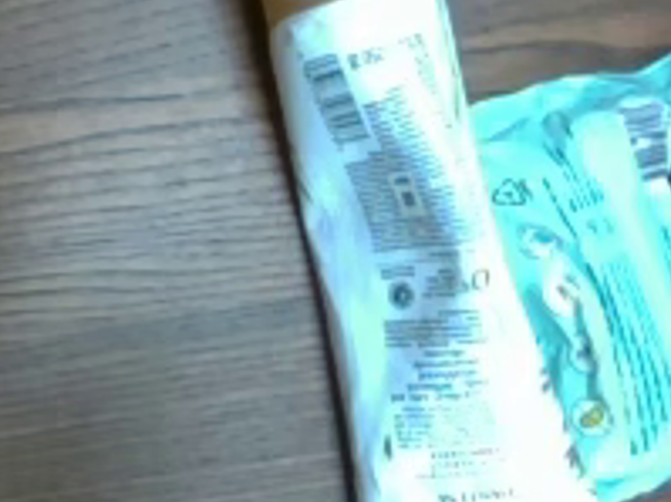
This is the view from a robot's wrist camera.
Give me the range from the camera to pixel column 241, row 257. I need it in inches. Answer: 13.7 inches
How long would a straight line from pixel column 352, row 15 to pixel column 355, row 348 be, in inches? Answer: 3.8 inches
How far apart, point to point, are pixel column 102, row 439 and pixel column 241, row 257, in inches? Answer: 2.8 inches
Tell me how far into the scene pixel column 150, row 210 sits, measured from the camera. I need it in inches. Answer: 13.4 inches
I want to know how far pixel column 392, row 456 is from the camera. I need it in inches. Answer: 13.1 inches
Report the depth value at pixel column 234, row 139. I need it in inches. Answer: 13.6 inches
